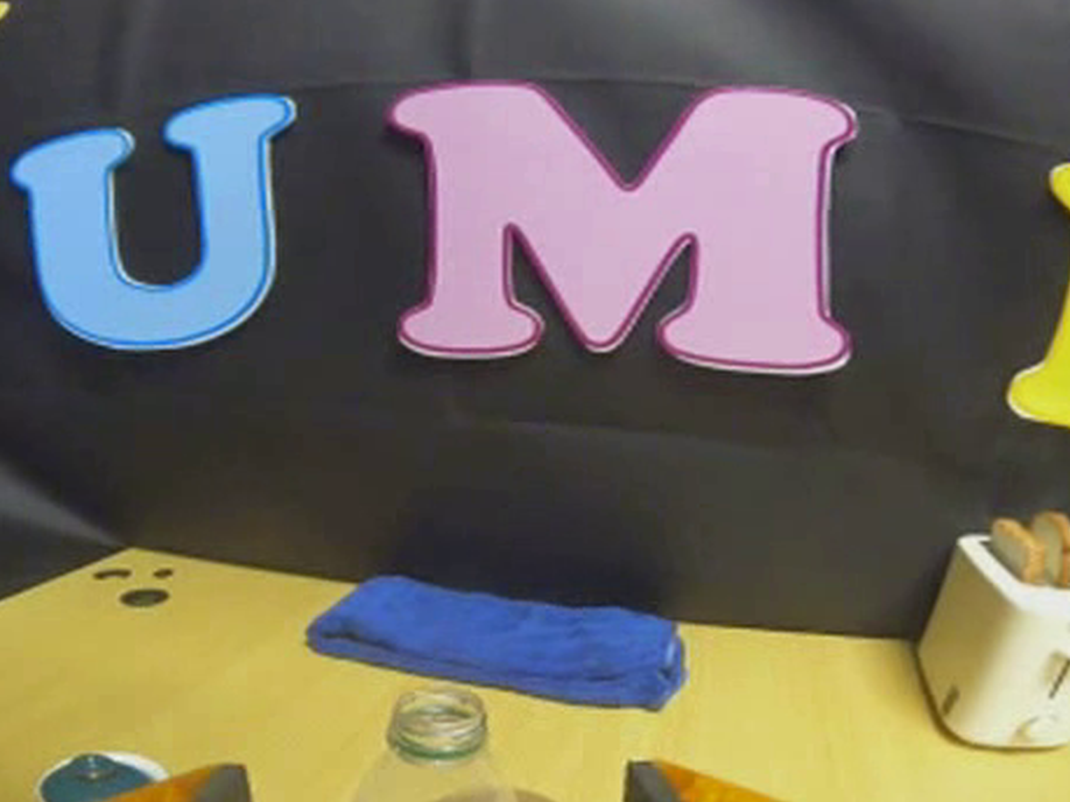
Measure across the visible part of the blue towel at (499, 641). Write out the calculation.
Physical span: about 30.0 cm
Opposite edges: (322, 615), (682, 668)
Span in pixels = sqrt((682 - 322)^2 + (668 - 615)^2) = 364 px
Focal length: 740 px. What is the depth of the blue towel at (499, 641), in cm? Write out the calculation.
Depth = focal length * physical span / span in pixels = 740 * 30.0 / 364 = 61.0 cm
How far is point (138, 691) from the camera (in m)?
0.53
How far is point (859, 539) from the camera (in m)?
0.55
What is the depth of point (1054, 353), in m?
0.42
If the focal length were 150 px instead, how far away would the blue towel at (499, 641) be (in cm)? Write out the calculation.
Depth = focal length * physical span / span in pixels = 150 * 30.0 / 364 = 12.4 cm
